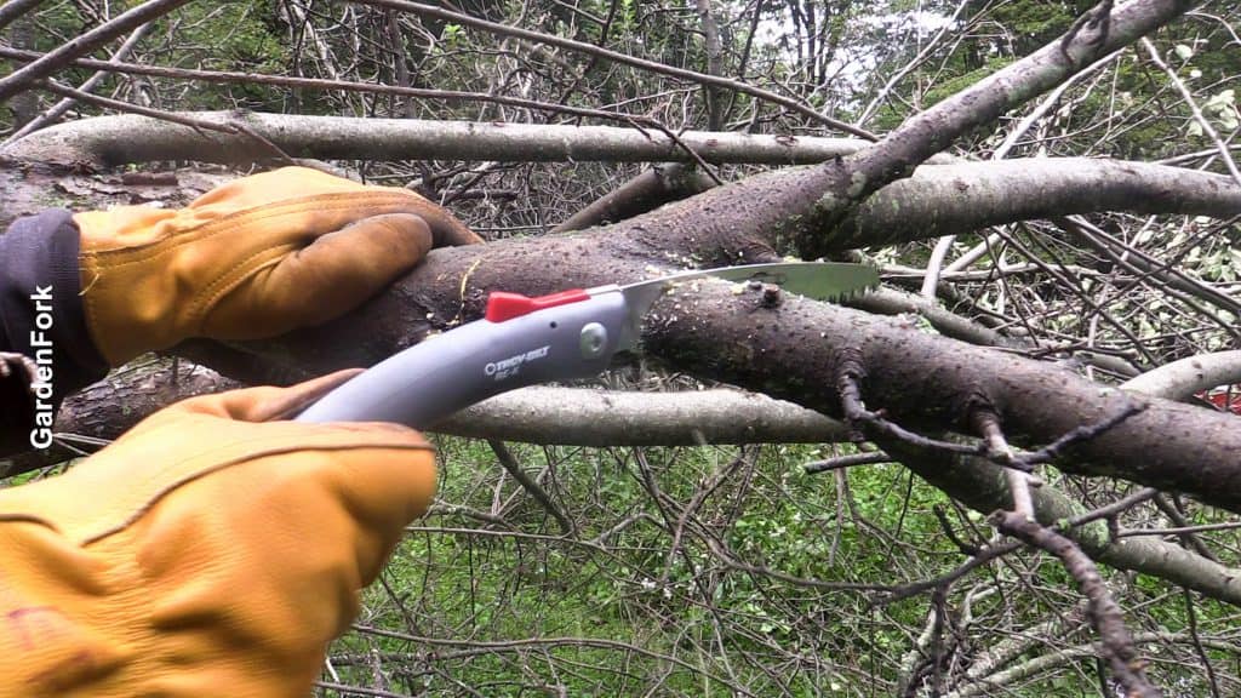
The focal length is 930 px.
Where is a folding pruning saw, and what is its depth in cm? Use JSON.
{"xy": [545, 342], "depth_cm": 39.3}
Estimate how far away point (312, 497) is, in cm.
33.3
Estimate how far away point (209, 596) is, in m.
0.31
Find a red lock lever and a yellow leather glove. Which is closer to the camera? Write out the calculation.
Red lock lever: at (526, 303), depth ≈ 39.3 cm
Yellow leather glove: at (249, 257), depth ≈ 45.6 cm
Comparison: 39.3 < 45.6
Closer: red lock lever
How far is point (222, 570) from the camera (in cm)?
31.3
